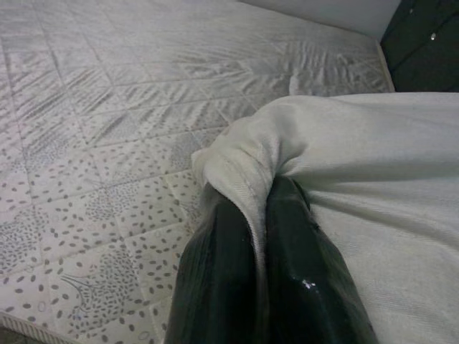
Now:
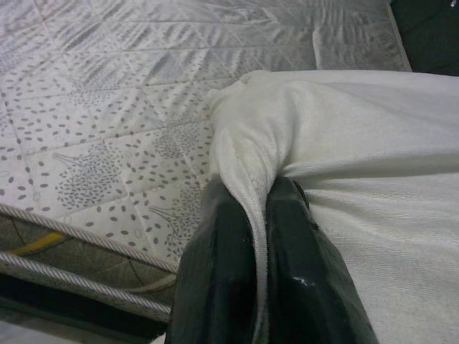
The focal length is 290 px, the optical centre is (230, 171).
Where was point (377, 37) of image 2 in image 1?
[363, 75]
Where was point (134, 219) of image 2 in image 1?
[45, 288]
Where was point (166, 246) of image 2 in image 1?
[74, 319]
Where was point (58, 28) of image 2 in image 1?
[24, 101]
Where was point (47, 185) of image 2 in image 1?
out of view
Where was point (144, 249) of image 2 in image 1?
[48, 322]
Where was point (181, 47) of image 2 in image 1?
[140, 107]
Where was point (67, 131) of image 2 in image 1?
[2, 198]
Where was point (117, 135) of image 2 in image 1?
[51, 199]
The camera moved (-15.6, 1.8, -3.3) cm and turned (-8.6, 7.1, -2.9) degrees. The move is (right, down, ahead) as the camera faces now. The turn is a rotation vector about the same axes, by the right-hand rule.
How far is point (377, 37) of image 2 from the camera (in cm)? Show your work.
Match in image 1: (363, 75)
Lens distortion: small
Without the rotation = (363, 75) rotated by (8.6, -7.1, 2.9) degrees = (334, 36)
Disparity in x = 334 − 377 = -43 px
Pixels from centre = 334 − 230 = 104 px
Depth = (focal length × move right − pixels from centre × move ahead) / disparity = (290 × (-15.6) − 104 × (-3.3)) / (-43) = (-4524 − (-343.2)) / (-43) = -4180.8 / (-43) = 97.2 cm
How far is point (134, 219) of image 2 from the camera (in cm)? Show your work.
Match in image 1: (45, 288)
Lens distortion: small
Without the rotation = (45, 288) rotated by (8.6, -7.1, 2.9) degrees = (-5, 238)
Disparity in x = -5 − 134 = -139 px
Pixels from centre = -5 − 230 = -235 px
Depth = (focal length × move right − pixels from centre × move ahead) / disparity = (290 × (-15.6) − (-235) × (-3.3)) / (-139) = (-4524 − 775.5) / (-139) = -5299.5 / (-139) = 38.1 cm
